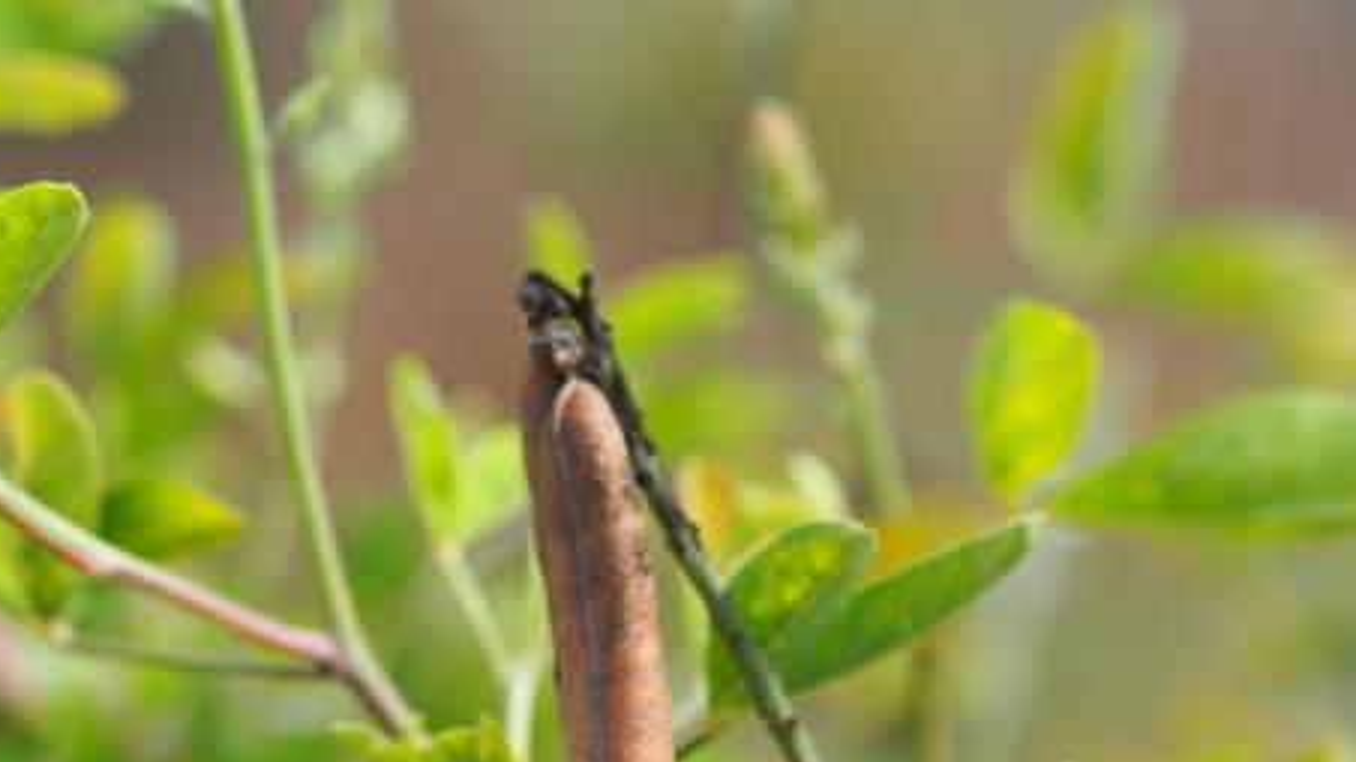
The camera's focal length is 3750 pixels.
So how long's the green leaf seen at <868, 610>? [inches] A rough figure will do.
1 inch.

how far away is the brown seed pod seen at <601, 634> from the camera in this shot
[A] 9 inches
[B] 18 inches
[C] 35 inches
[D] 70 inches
A

